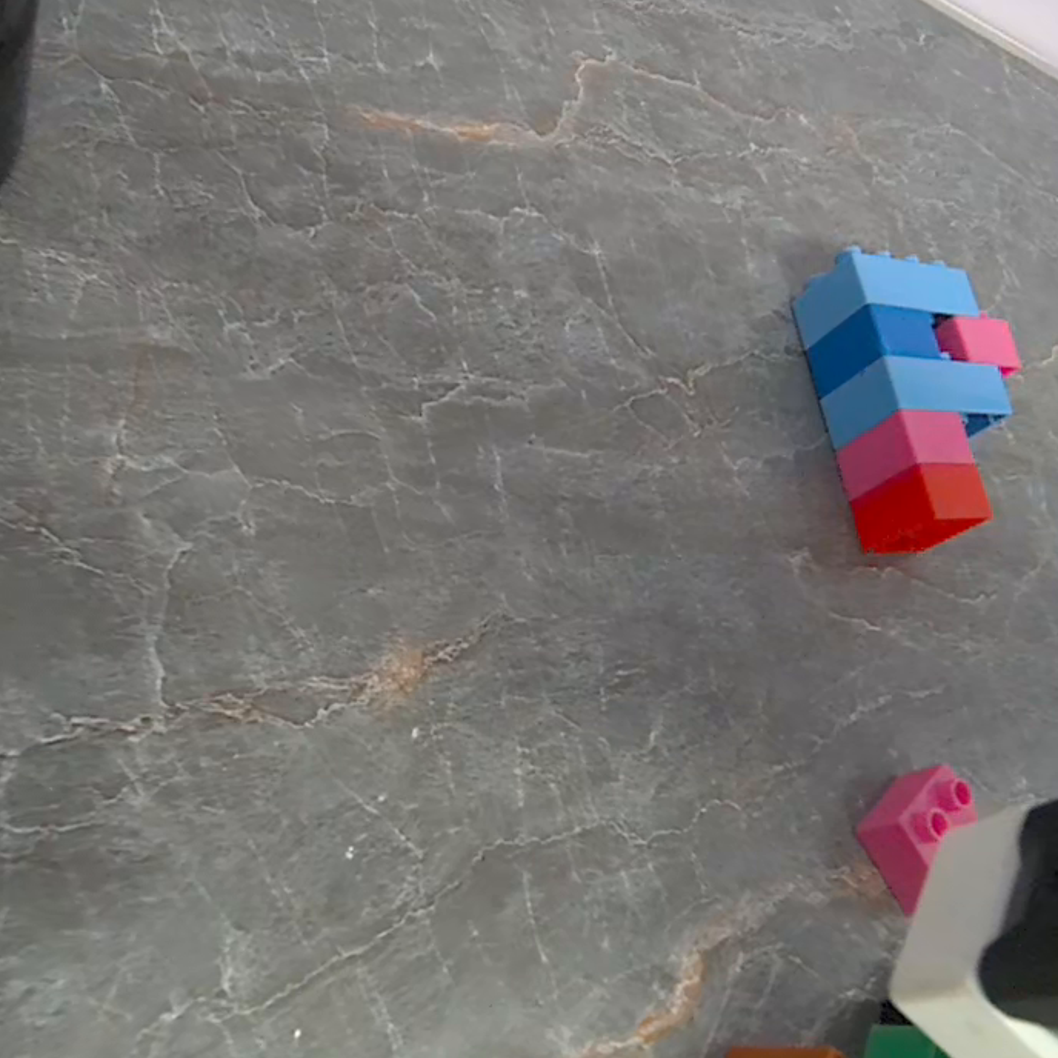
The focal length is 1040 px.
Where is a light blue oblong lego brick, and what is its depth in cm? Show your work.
Position in the image: (908, 383)
Endpoints: (823, 406), (1002, 386)
Apparent size = √((1002 − 823)² + (406 − 386)²) = 180 px
True size ≈ 6.8 cm
Depth = focal length × true size ÷ apparent size = 1040 × 6.8 ÷ 180 = 39.3 cm
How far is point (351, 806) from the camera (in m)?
0.257
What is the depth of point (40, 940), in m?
0.217
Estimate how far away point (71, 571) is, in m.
0.242
